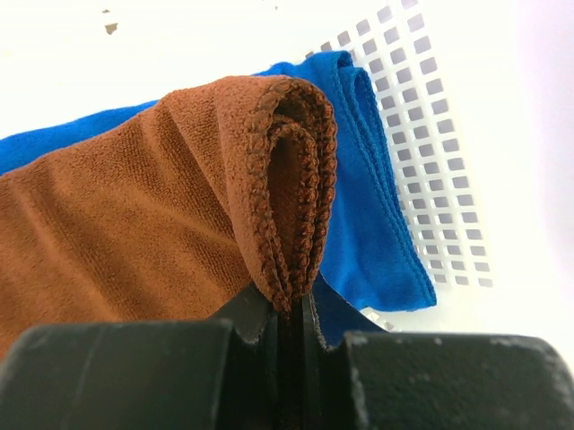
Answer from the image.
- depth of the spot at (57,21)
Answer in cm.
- approx. 16.9 cm
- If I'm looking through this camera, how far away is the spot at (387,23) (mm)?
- approx. 177 mm
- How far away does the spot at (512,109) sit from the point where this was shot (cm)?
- approx. 17.1 cm
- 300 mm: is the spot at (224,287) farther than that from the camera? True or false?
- false
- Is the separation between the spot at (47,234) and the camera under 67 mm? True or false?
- false
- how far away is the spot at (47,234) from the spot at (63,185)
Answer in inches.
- approx. 0.8 in
